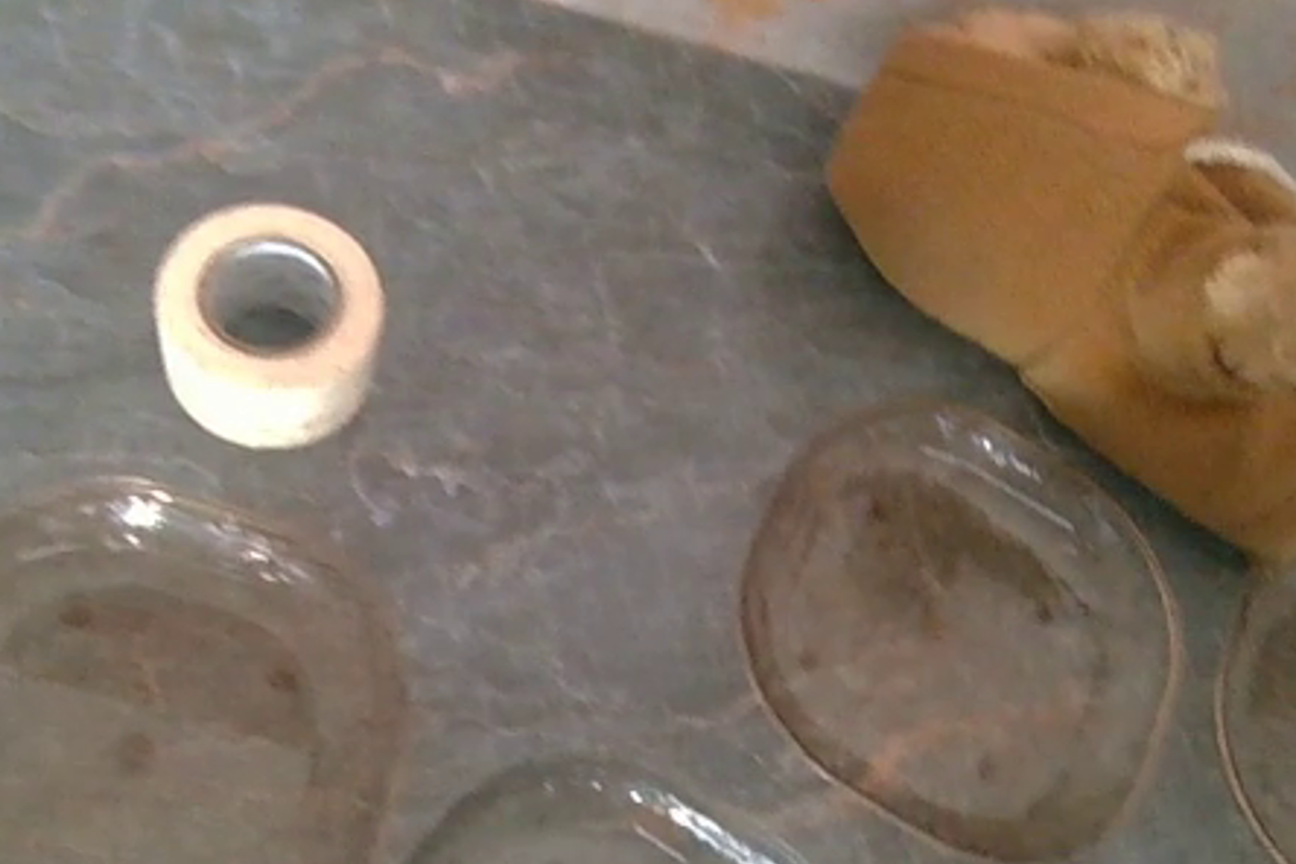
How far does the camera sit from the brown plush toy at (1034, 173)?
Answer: Approx. 14.0 inches
